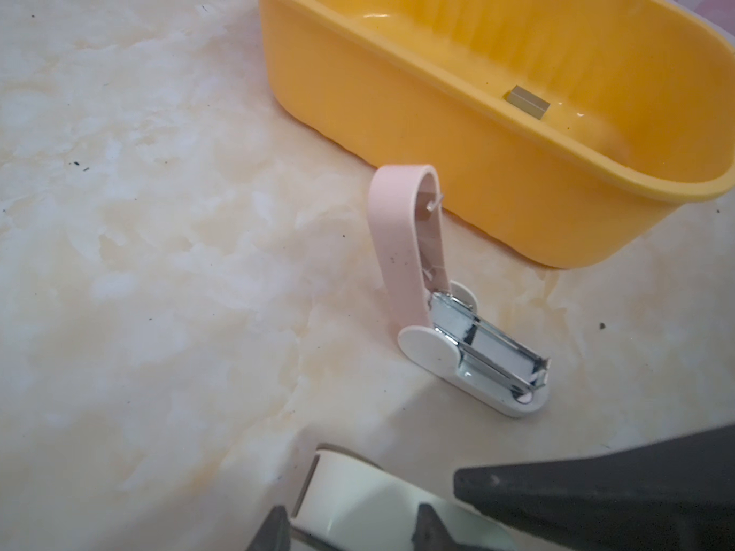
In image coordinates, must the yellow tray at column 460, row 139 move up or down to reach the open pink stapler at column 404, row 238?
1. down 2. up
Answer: 1. down
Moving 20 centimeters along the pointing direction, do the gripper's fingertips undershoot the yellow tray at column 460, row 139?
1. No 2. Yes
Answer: 1. No
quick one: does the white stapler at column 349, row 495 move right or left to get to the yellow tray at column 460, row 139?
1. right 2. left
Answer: 1. right
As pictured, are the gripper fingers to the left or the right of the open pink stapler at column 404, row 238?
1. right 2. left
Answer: 2. left
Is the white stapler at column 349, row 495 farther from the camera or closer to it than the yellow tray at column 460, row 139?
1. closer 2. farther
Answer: 1. closer
